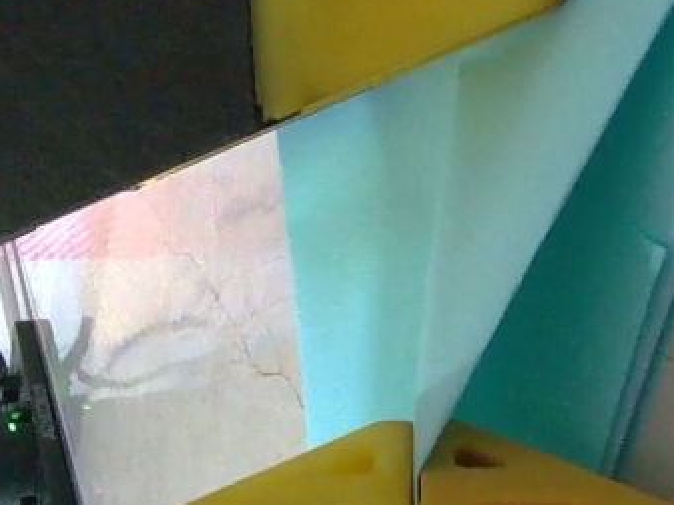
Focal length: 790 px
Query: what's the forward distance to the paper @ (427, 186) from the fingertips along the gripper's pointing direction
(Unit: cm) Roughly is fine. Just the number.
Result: 3
